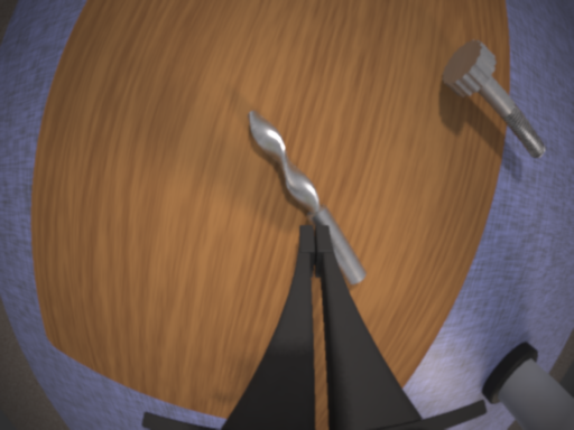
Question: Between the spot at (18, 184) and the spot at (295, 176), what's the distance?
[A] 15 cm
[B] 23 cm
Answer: B

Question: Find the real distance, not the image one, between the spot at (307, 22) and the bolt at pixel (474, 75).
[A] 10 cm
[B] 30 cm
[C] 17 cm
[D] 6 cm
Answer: A

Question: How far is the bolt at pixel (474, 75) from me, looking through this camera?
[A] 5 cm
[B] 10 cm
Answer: B

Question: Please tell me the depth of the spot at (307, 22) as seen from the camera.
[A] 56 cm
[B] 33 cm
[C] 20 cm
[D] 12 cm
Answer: D

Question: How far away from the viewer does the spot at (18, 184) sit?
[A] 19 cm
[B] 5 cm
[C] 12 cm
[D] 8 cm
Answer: C

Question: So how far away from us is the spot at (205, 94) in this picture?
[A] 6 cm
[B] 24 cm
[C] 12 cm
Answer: C

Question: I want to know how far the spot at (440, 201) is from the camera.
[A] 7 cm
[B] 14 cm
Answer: B

